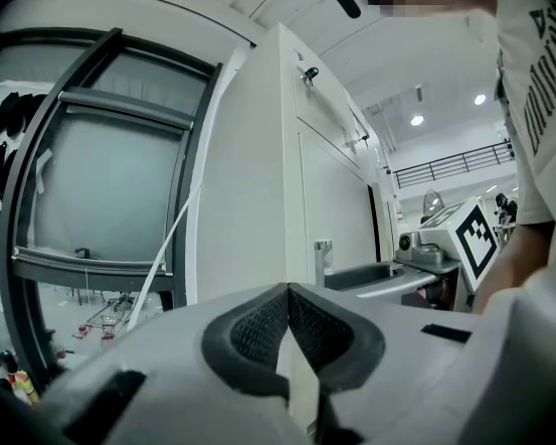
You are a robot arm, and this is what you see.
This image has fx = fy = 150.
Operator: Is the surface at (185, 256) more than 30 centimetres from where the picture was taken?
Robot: Yes.
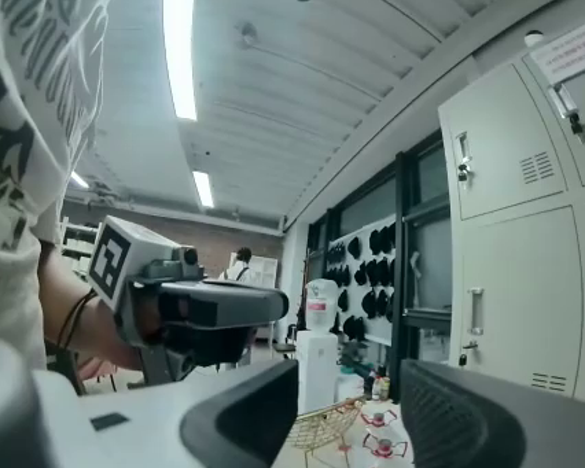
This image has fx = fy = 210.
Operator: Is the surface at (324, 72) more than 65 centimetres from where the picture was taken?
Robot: Yes.
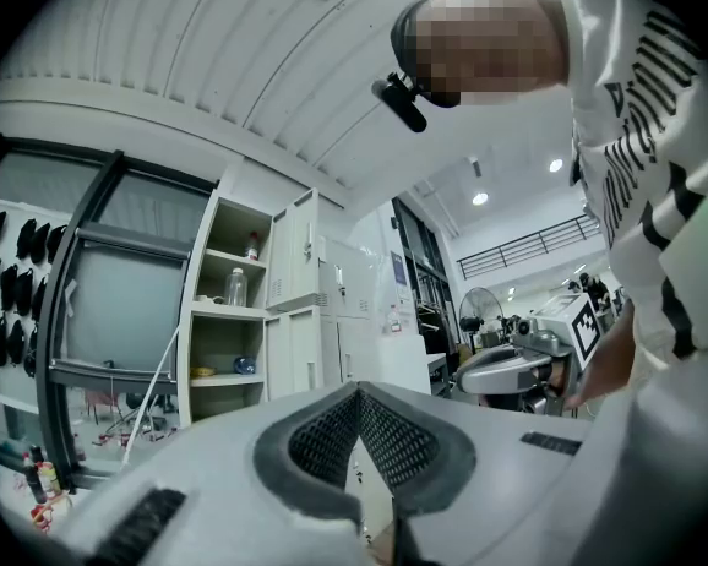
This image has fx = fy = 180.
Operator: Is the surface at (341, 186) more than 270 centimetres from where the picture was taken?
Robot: No.
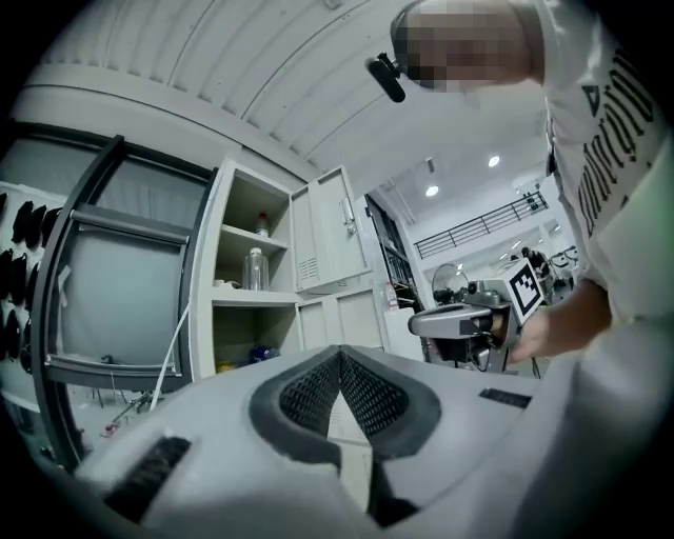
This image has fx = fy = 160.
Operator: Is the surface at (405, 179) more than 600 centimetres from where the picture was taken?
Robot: No.
